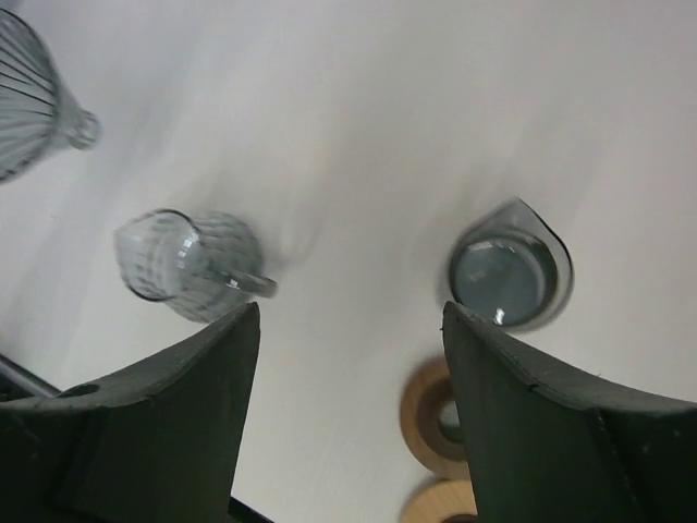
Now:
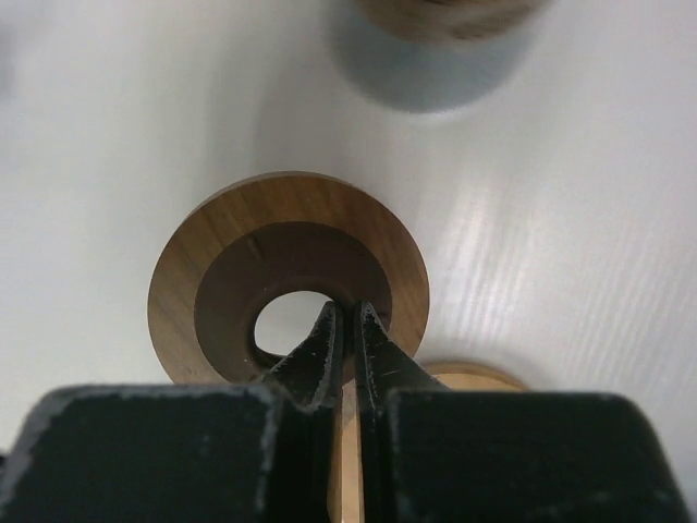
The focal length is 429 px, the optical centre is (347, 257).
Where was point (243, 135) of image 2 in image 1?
[384, 330]
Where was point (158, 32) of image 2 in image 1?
[355, 276]
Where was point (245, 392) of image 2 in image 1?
on the gripper
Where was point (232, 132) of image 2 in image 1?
[379, 328]
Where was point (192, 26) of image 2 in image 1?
[371, 277]
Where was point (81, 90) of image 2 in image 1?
[310, 293]
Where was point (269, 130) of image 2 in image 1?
[397, 331]
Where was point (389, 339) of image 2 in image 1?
on the gripper
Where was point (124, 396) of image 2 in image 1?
on the gripper
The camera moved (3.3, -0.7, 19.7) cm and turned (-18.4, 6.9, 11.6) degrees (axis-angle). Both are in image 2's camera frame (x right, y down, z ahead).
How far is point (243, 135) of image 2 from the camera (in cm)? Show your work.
In image 1: (384, 330)
Lens distortion: small
Without the rotation = (384, 330) rotated by (18.4, -6.9, -11.6) degrees = (332, 188)
Parallax in x = 332 - 243 = 89 px
Pixels from centre = 332 - 347 = -15 px
Depth = (focal length * move right - pixels from centre * move ahead) / parallax = (429 * 3.3 - (-15) * 19.7) / 89 = (1415.7 - (-295.5)) / 89 = 1711.2 / 89 = 19.2 cm
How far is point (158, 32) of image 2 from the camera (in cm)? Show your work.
In image 1: (355, 276)
Lens distortion: small
Without the rotation = (355, 276) rotated by (18.4, -6.9, -11.6) degrees = (292, 139)
Parallax in x = 292 - 158 = 134 px
Pixels from centre = 292 - 347 = -55 px
Depth = (focal length * move right - pixels from centre * move ahead) / parallax = (429 * 3.3 - (-55) * 19.7) / 134 = (1415.7 - (-1083.5)) / 134 = 2499.2 / 134 = 18.7 cm
